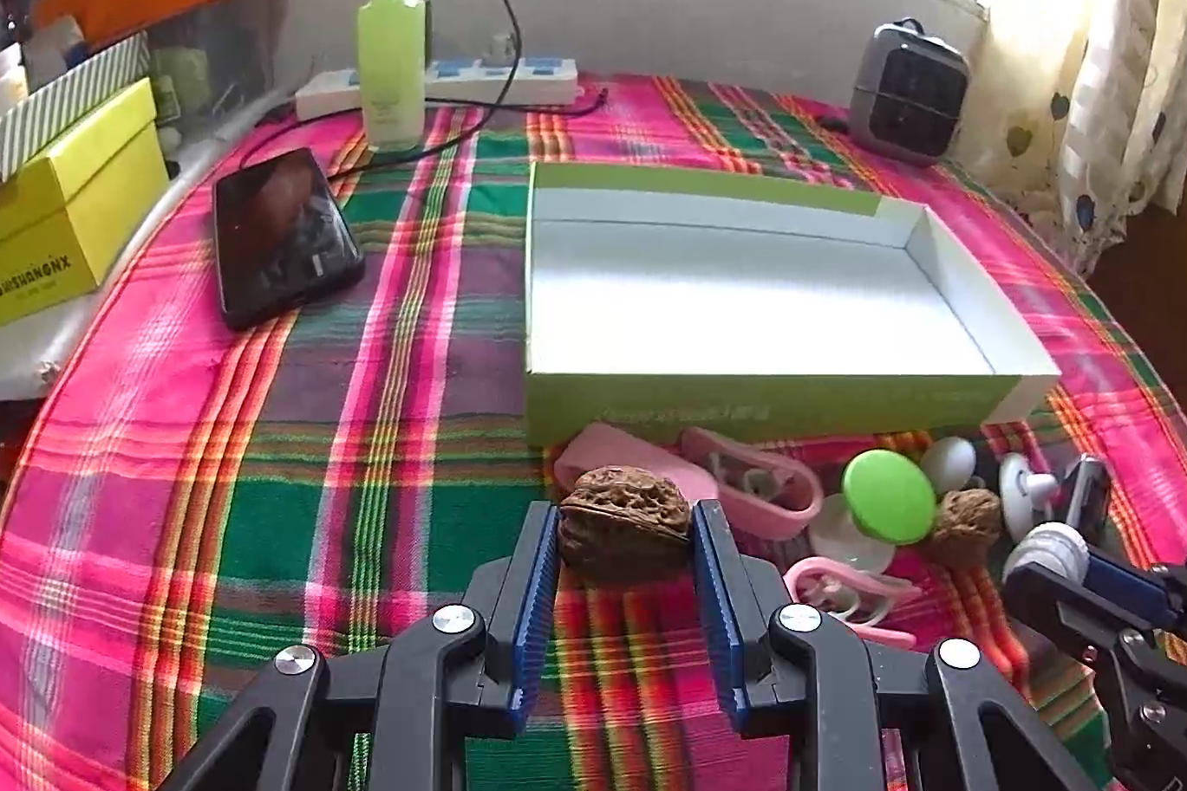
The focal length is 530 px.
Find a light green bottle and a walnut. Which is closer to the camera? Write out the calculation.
Light green bottle: at (394, 16), depth ≈ 25.8 cm
Walnut: at (625, 521), depth ≈ 10.7 cm
Depths: 10.7 < 25.8
Answer: walnut
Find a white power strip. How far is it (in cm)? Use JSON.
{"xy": [544, 79], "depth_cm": 39.0}
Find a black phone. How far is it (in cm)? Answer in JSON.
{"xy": [283, 243], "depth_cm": 22.4}
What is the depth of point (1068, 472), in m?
0.189
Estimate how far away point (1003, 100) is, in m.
0.549
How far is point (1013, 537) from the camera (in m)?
0.169
